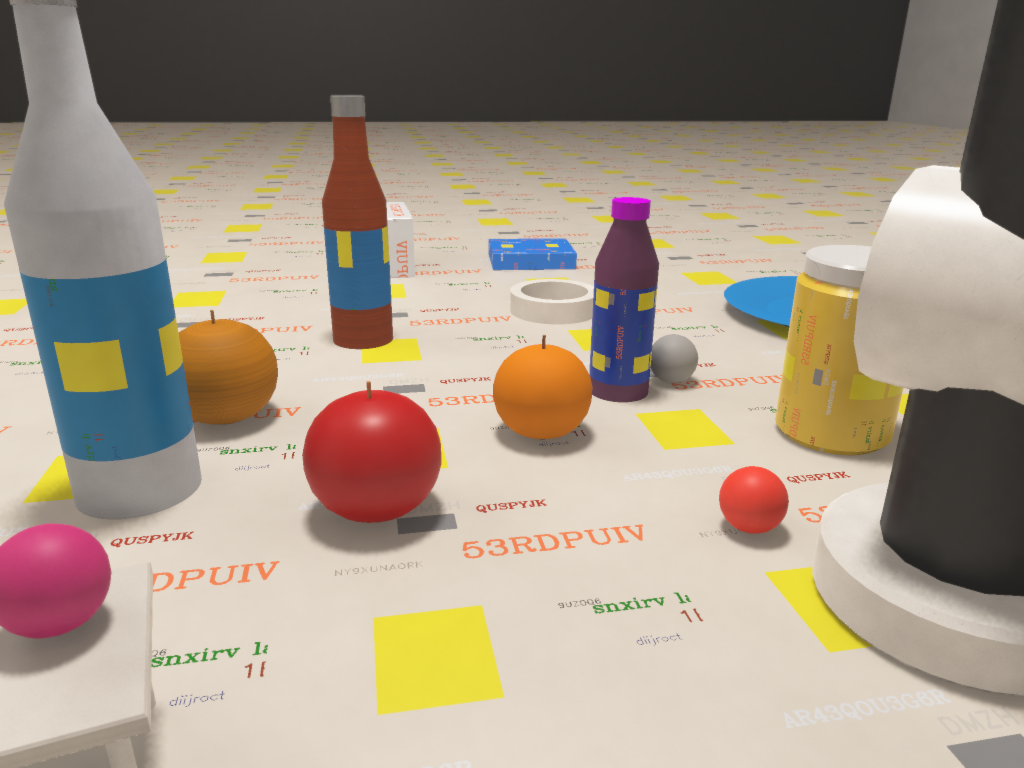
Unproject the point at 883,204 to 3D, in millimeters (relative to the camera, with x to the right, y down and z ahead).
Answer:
(766, -370, 1596)

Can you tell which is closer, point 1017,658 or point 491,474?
point 1017,658

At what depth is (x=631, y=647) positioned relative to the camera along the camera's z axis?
14.67 inches

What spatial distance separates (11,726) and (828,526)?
1.203 ft

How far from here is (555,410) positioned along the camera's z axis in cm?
54.2

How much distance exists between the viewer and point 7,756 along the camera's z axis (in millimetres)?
233

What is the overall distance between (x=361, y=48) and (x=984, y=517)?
366.0 centimetres

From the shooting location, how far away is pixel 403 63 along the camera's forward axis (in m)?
3.578

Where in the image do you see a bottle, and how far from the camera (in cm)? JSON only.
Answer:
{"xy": [96, 284], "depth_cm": 41.9}

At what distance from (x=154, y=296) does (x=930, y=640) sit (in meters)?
0.439

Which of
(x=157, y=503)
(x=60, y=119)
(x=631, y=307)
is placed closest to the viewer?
(x=60, y=119)

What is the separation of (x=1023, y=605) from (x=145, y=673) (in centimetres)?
36.7

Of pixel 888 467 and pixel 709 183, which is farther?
pixel 709 183

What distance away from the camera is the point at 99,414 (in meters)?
0.445

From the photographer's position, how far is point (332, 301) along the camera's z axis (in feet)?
2.459

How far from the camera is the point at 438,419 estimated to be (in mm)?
609

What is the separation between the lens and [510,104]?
12.259 feet

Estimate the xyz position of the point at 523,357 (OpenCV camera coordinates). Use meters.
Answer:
(0.008, -0.019, 0.555)
